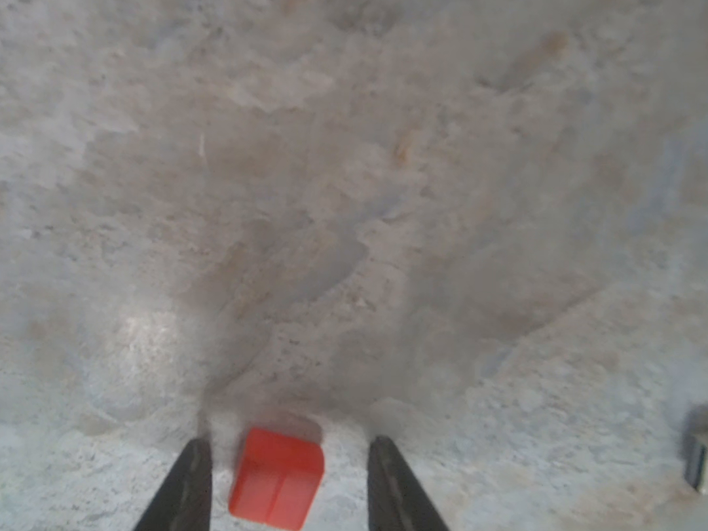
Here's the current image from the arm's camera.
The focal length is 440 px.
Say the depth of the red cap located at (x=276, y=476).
9.1 centimetres
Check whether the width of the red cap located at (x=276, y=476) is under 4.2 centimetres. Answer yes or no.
yes
